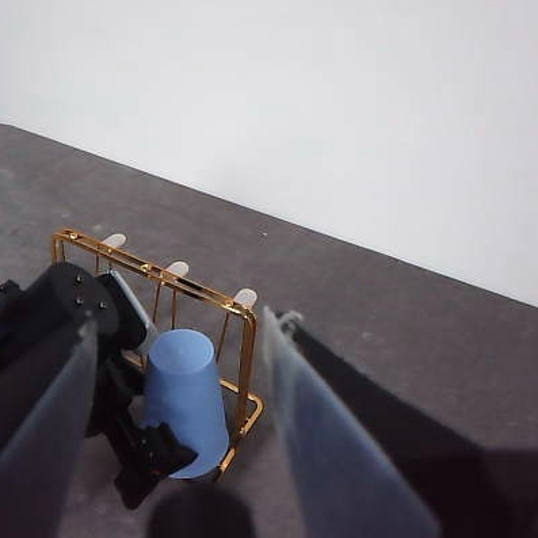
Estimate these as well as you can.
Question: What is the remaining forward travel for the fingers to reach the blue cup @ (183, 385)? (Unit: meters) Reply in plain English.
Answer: Counting only the direction the gripper points, the blue cup @ (183, 385) is ahead of the jaw tips by 0.284 m.

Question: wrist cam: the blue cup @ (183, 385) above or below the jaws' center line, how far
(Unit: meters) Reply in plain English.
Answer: The TCP, moving up or down in the tool frame to center on the blue cup @ (183, 385), needs to go 0.231 m down.

